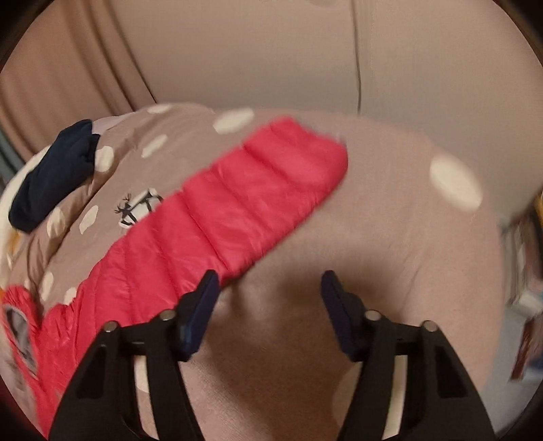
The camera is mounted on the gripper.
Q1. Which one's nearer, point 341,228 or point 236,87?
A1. Between point 341,228 and point 236,87, the one that comes first in depth is point 341,228.

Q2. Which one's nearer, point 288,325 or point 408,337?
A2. Between point 288,325 and point 408,337, the one that comes first in depth is point 408,337.

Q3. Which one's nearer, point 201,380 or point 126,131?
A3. Between point 201,380 and point 126,131, the one that comes first in depth is point 201,380.

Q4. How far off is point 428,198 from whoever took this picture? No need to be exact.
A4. The camera's distance to point 428,198 comes out to 0.15 m.

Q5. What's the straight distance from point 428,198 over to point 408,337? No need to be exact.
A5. Measured in 3D, the distance from point 428,198 to point 408,337 is 0.14 m.

